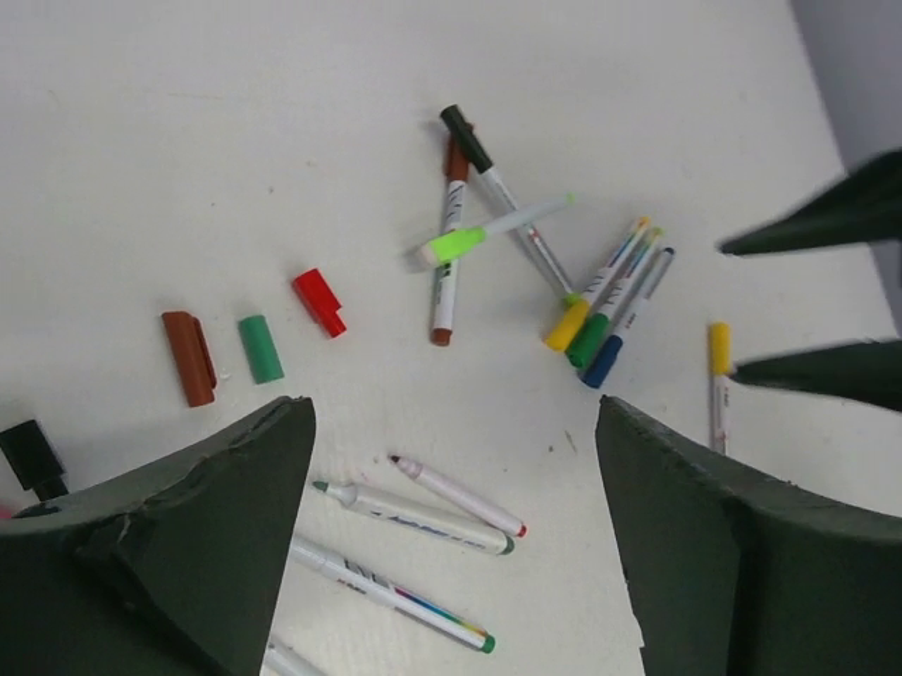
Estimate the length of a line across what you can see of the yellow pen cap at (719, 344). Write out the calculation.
Actual size: about 4.1 cm
Opposite edges: (718, 323), (721, 375)
Size in pixels = sqrt((721 - 718)^2 + (375 - 323)^2) = 52 px
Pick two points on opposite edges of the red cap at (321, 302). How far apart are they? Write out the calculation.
Actual size: about 3.3 cm
Opposite edges: (302, 275), (341, 332)
Size in pixels = sqrt((341 - 302)^2 + (332 - 275)^2) = 69 px
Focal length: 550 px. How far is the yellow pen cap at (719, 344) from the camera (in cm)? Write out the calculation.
Depth = focal length * actual size / size in pixels = 550 * 4.1 / 52 = 43.4 cm
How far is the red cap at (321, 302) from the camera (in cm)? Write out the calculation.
Depth = focal length * actual size / size in pixels = 550 * 3.3 / 69 = 26.3 cm
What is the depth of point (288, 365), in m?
0.26
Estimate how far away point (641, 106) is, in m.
0.45
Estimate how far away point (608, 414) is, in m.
0.14
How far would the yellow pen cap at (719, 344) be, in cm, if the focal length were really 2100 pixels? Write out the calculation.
Depth = focal length * actual size / size in pixels = 2100 * 4.1 / 52 = 165.6 cm
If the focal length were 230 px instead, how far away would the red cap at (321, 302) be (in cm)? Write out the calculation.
Depth = focal length * actual size / size in pixels = 230 * 3.3 / 69 = 11.0 cm
